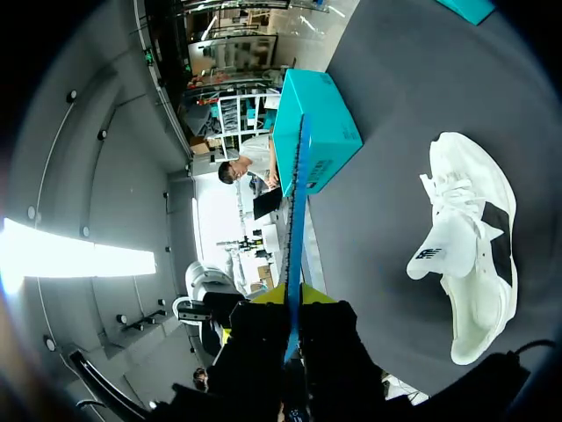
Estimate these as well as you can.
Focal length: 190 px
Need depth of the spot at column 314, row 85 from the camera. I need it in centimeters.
Somewhere near 42.6 centimeters.
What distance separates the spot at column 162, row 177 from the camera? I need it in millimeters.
The depth is 4071 millimeters.
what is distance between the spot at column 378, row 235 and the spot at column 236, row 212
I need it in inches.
Roughly 172.6 inches.
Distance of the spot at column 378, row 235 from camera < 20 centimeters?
No.
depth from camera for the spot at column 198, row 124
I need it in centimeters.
Somewhere near 290.4 centimeters.
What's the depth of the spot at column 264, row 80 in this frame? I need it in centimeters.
The spot at column 264, row 80 sits about 262.3 centimeters away.
